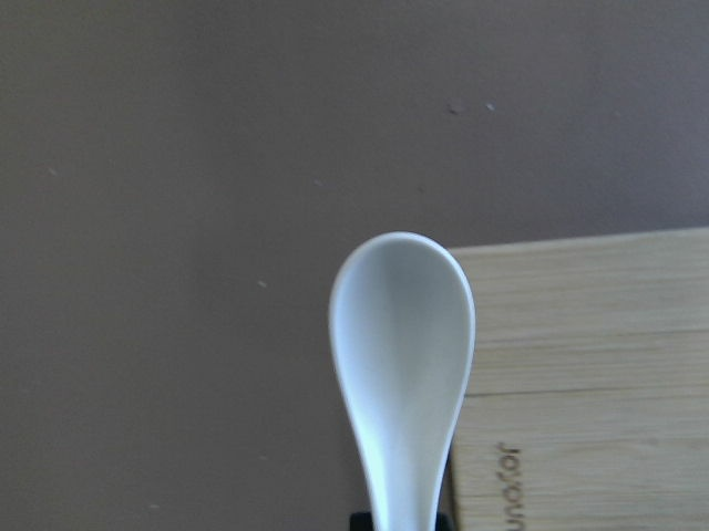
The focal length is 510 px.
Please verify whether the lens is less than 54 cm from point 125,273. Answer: yes
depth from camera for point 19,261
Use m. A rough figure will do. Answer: 0.27 m
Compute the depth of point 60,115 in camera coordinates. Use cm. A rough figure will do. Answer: 26 cm
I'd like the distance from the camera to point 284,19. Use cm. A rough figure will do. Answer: 25 cm
